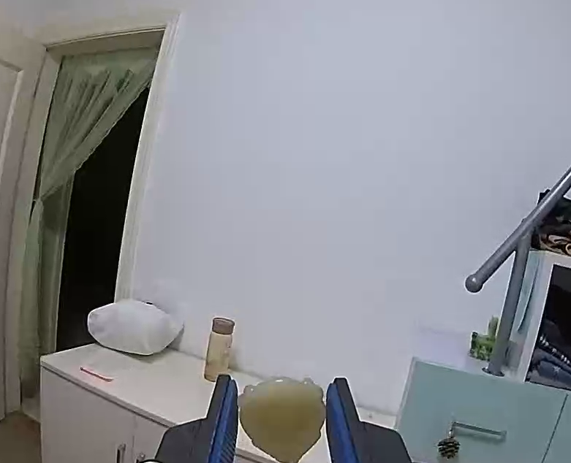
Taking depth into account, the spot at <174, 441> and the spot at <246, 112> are 1.51 m apart.
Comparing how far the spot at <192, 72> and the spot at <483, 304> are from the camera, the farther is the spot at <192, 72>.
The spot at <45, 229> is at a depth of 2.21 m.
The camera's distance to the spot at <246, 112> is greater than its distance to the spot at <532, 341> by 0.66 m.
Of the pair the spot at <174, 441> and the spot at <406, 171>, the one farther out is the spot at <406, 171>.
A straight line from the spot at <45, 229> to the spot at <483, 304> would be 2.13 m long.
